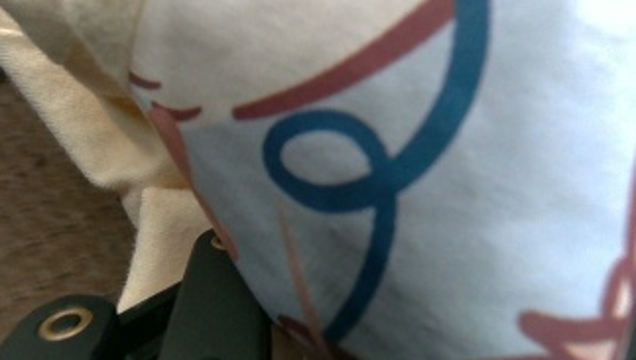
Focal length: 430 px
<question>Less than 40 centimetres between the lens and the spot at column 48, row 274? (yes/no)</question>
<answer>Yes.</answer>
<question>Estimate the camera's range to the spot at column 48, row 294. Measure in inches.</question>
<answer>9.3</answer>
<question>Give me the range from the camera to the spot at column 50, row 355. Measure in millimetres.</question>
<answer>64</answer>
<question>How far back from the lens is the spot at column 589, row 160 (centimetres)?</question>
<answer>4.7</answer>
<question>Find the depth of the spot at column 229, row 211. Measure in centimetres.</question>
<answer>6.6</answer>
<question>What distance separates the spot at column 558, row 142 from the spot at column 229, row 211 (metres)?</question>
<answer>0.045</answer>
